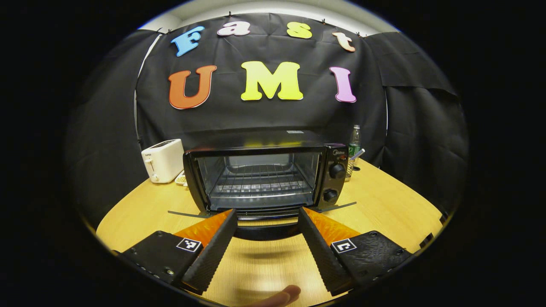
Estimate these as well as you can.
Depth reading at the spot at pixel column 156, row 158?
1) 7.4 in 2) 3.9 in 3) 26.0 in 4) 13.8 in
4) 13.8 in
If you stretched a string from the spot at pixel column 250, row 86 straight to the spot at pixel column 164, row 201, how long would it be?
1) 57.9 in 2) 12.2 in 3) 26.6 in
3) 26.6 in
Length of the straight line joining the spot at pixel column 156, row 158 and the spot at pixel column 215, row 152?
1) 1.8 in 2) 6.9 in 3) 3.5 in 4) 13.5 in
4) 13.5 in
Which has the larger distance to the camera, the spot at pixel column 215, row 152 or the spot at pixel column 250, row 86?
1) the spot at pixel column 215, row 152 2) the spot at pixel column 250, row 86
2) the spot at pixel column 250, row 86
